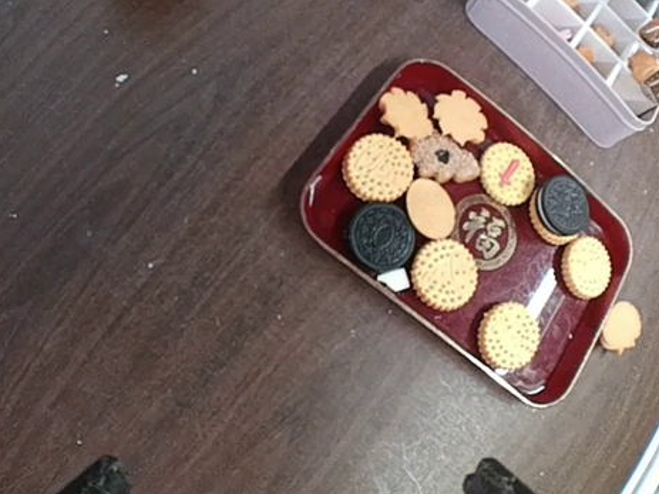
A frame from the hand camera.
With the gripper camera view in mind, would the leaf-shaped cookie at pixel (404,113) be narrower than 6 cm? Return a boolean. True
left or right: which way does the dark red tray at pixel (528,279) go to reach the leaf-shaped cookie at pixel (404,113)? Left
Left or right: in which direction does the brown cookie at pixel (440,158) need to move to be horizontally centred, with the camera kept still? Left
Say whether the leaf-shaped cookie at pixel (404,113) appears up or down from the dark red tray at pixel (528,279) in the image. Up
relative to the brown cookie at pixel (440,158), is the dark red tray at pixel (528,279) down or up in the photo Down
